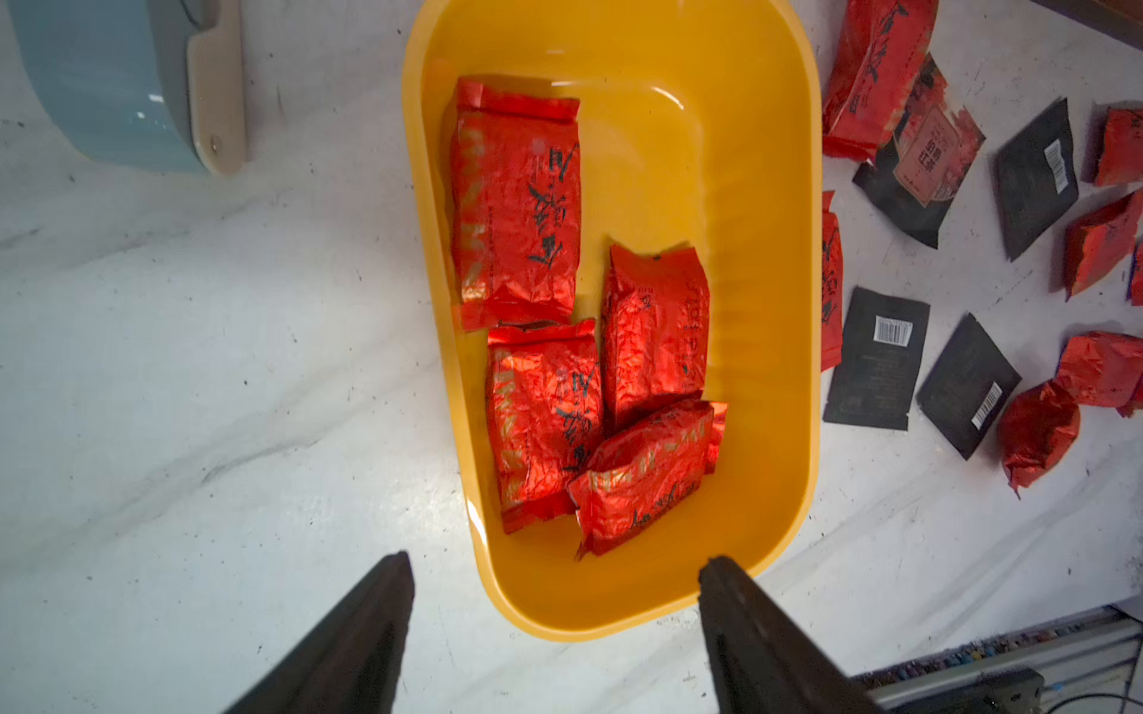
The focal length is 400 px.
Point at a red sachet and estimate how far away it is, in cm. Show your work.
Pixel: (518, 135)
Opposite edges: (454, 204), (580, 203)
Span in pixels = √((580 − 454)² + (204 − 203)²) = 126 px
True span ≈ 5.6 cm
Distance from the camera = focal length × true span ÷ span in pixels = 400 × 5.6 ÷ 126 = 17.8 cm
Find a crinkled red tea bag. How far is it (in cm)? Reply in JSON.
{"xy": [656, 293], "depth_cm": 20.2}
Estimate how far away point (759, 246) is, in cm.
19.8
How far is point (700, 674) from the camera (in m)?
0.28
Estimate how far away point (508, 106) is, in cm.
17.3
